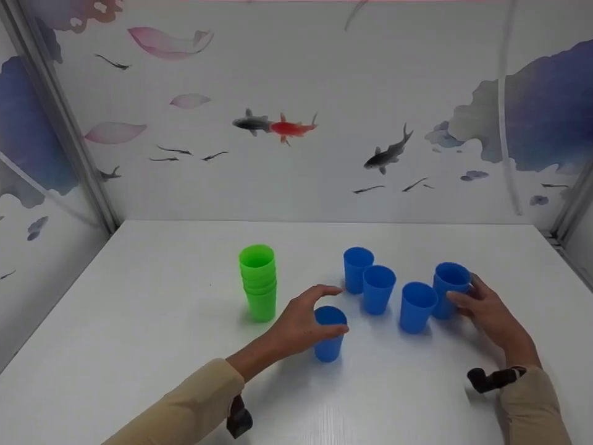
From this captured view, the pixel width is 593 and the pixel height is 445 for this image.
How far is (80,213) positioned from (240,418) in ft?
2.18

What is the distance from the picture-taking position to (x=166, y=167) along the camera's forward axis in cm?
83.2

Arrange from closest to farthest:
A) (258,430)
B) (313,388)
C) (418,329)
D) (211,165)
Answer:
1. (258,430)
2. (313,388)
3. (418,329)
4. (211,165)

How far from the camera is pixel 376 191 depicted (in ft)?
2.72

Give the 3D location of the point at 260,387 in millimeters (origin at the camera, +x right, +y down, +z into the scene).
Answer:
(-57, 264, 531)

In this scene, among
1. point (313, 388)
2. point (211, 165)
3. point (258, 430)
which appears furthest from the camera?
point (211, 165)

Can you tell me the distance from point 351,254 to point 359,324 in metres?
0.14

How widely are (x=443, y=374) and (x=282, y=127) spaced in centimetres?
58.7

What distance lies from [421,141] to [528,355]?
47.5 cm

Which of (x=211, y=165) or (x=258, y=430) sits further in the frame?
(x=211, y=165)

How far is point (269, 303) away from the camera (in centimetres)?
60.7

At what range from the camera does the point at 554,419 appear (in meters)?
0.41

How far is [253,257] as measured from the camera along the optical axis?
56.3 centimetres

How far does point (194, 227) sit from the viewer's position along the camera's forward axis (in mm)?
896

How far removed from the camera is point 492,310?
533 mm

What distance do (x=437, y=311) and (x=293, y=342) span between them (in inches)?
12.91

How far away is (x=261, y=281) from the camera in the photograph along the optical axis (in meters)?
0.57

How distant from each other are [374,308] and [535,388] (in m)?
0.27

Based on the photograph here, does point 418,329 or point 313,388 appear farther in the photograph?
point 418,329

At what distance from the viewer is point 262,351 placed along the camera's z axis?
43.5 cm

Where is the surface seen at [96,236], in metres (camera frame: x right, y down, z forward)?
(-0.512, 0.035, 0.868)

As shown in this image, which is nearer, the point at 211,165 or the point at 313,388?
the point at 313,388

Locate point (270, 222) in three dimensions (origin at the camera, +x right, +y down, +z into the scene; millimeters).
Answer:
(-68, 0, 895)
